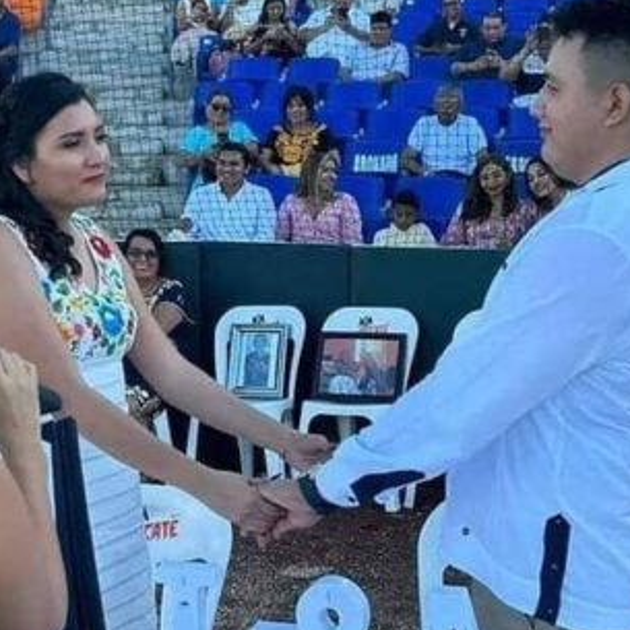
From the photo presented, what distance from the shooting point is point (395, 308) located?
6.23m

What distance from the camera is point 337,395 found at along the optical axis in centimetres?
609

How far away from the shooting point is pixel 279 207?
6924 mm

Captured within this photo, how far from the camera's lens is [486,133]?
323 inches

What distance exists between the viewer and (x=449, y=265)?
6215mm

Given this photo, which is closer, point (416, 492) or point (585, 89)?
point (585, 89)

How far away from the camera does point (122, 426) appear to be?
222 cm

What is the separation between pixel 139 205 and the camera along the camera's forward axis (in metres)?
8.65

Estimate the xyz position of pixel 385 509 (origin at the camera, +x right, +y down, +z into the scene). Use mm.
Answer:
(287, 800, 5769)

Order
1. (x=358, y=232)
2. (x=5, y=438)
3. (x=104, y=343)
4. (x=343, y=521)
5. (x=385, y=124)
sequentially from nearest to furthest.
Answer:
1. (x=5, y=438)
2. (x=104, y=343)
3. (x=343, y=521)
4. (x=358, y=232)
5. (x=385, y=124)

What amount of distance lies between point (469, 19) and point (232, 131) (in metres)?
2.78

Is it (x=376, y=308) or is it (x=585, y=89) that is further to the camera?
(x=376, y=308)

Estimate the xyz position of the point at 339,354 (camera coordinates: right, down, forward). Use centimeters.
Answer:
(11, 17, 616)

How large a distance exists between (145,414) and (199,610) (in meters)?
3.68

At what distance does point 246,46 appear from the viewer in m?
10.1

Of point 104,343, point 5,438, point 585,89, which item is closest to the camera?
point 5,438

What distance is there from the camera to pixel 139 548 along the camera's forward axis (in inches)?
92.4

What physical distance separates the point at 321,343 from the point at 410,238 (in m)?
0.75

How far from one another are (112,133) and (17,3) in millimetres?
2836

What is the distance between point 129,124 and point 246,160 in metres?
3.02

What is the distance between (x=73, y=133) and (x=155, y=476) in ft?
1.88

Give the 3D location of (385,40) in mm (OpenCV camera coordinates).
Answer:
(481, -1894, 9623)

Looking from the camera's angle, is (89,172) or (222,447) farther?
(222,447)
